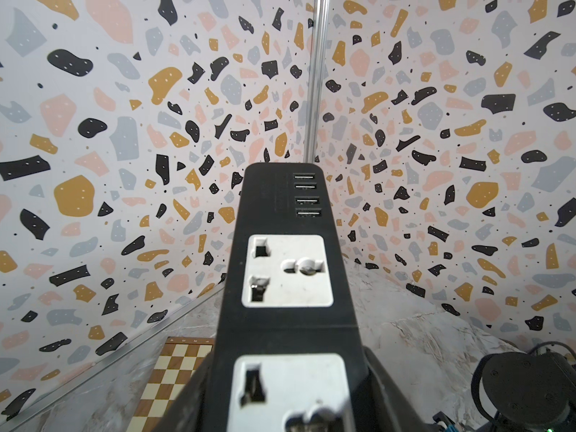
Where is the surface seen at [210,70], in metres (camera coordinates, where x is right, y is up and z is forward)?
(-0.163, 0.285, 0.519)

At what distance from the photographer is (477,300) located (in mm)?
647

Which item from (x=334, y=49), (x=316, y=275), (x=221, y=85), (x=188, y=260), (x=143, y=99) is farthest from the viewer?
(x=334, y=49)

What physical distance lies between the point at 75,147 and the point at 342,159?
25.51 inches

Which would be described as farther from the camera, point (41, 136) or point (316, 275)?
point (41, 136)

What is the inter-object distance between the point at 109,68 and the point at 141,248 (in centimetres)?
31.4

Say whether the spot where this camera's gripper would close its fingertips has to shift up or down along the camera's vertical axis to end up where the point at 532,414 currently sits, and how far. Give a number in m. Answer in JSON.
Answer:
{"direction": "down", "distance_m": 0.104}

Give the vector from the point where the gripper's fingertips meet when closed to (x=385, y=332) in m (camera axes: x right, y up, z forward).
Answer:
(0.242, -0.220, 0.500)

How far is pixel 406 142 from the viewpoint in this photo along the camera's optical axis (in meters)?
0.651

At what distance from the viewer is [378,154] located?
2.325ft

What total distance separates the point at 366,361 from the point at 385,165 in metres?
0.707

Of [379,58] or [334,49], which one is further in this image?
[334,49]

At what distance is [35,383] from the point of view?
43.4cm

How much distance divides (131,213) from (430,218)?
725 mm

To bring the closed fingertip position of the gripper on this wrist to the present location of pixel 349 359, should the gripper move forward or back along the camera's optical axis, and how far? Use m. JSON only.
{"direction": "back", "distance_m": 0.026}

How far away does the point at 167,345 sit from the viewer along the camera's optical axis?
1.669 ft

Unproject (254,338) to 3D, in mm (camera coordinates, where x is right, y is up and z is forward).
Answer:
(-10, -34, 69)

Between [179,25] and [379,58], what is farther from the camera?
[379,58]

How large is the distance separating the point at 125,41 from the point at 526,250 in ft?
2.916

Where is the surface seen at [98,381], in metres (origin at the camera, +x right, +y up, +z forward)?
(-0.376, -0.308, 0.474)

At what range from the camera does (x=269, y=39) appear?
609 mm

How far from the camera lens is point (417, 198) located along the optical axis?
67.1 cm

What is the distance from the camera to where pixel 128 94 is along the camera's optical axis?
0.422 m

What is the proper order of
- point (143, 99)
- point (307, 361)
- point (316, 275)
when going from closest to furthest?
point (307, 361) → point (316, 275) → point (143, 99)

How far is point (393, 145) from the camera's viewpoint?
0.675 m

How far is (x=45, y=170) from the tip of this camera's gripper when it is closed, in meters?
0.473

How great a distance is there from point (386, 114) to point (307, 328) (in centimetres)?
71.1
